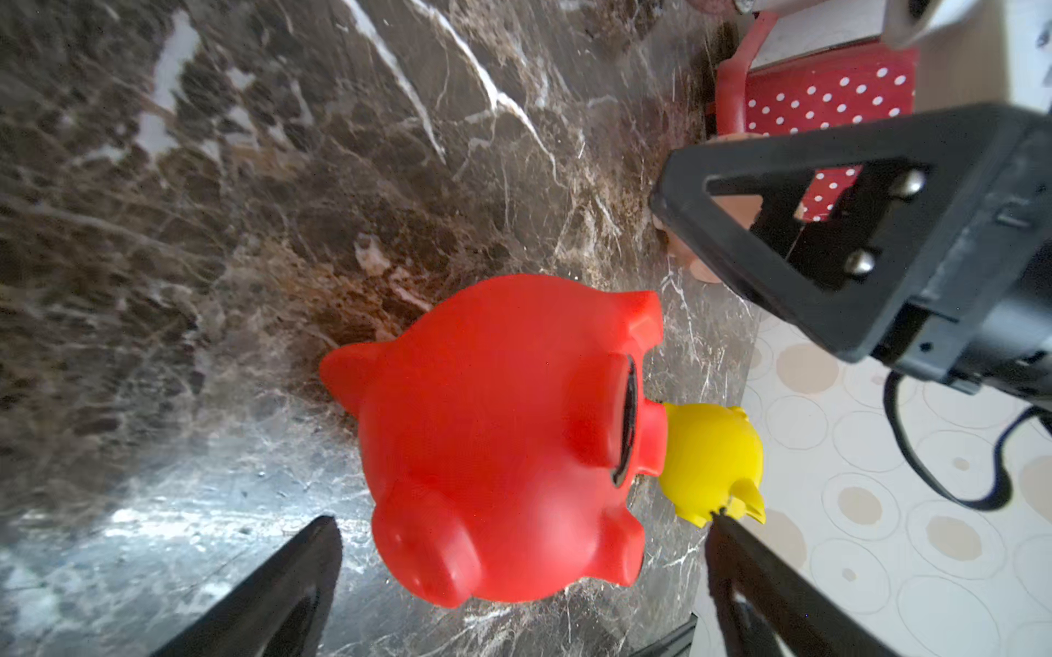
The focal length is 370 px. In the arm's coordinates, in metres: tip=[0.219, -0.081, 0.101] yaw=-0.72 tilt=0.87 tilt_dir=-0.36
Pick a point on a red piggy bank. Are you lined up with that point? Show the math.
Red piggy bank: at (500, 444)
Going straight down, the gripper lands at: (521, 536)
Offset right in the picture ≈ -0.001 m
Offset up in the picture ≈ 0.022 m
Picture right, in the arm's axes = (cos(yaw), sin(yaw)) = (cos(-0.72), sin(-0.72)) = (0.752, -0.659)
Picture up, in the arm's axes = (-sin(yaw), cos(yaw)) = (0.659, 0.752)
Move = offset right * picture right + offset up * picture up = -0.001 * (0.752, -0.659) + 0.022 * (0.659, 0.752) = (0.014, 0.017) m
Target = tip + move = (0.219, -0.081) + (0.014, 0.017) = (0.233, -0.064) m
Distance to move = sqrt(0.014^2 + 0.017^2) = 0.022 m
Lined up (within 0.02 m)? 0.022 >= 0.02, so no
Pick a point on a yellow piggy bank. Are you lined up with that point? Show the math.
Yellow piggy bank: at (711, 455)
Going straight down, the gripper lands at: (521, 536)
Offset right in the picture ≈ 0.320 m
Offset up in the picture ≈ -0.124 m (measured in the arm's xy plane; from this camera angle, the point appears above the landing spot)
Picture right, in the arm's axes = (cos(yaw), sin(yaw)) = (cos(-0.72), sin(-0.72)) = (0.752, -0.659)
Picture up, in the arm's axes = (-sin(yaw), cos(yaw)) = (0.659, 0.752)
Move = offset right * picture right + offset up * picture up = 0.320 * (0.752, -0.659) + (-0.124) * (0.659, 0.752) = (0.159, -0.304) m
Target = tip + move = (0.219, -0.081) + (0.159, -0.304) = (0.378, -0.385) m
Distance to move = sqrt(0.159^2 + (-0.304)^2) = 0.343 m
Lined up (within 0.02 m)? 0.343 >= 0.02, so no
